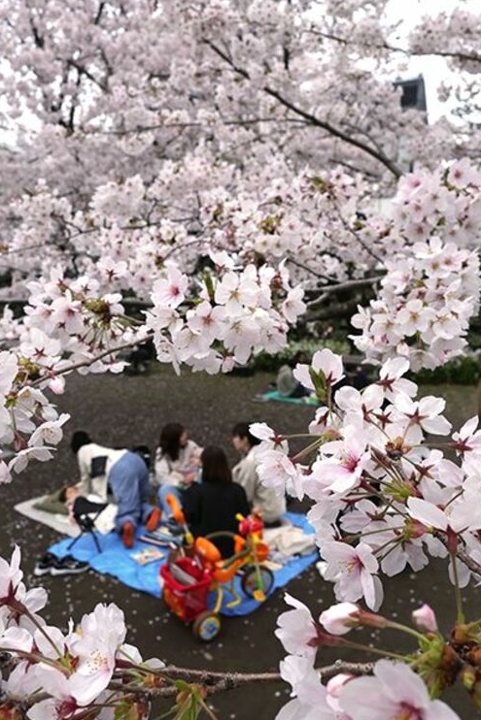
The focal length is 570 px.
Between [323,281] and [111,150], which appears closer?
[323,281]

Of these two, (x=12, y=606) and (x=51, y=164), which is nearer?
(x=12, y=606)

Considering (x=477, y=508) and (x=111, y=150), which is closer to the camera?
(x=477, y=508)

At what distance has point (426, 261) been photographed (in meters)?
2.66

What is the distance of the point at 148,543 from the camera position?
5069 mm

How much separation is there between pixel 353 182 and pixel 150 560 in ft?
11.0

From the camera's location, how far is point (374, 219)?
12.8 feet

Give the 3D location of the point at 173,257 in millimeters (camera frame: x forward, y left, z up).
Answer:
(4559, 531, 798)

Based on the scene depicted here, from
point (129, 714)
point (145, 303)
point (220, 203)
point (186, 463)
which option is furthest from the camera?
point (186, 463)

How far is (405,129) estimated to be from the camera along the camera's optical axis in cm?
867

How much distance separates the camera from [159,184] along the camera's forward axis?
596 cm

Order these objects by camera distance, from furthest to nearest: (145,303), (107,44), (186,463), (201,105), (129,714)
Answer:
(107,44) → (201,105) → (186,463) → (145,303) → (129,714)

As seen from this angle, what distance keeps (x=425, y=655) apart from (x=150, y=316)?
5.13 feet

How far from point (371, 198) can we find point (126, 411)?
5.98 m

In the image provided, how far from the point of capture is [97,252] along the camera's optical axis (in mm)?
5677

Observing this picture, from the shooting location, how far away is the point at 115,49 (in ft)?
33.9

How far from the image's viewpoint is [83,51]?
10.7 m

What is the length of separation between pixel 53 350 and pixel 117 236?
9.25 ft

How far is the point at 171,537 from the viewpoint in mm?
5122

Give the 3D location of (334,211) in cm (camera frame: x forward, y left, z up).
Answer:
(418, -66, 105)

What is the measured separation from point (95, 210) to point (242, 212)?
8.43 ft

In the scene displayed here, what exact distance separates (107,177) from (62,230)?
2.37m

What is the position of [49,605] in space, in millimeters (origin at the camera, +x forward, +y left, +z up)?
(4052, 1406, -1802)
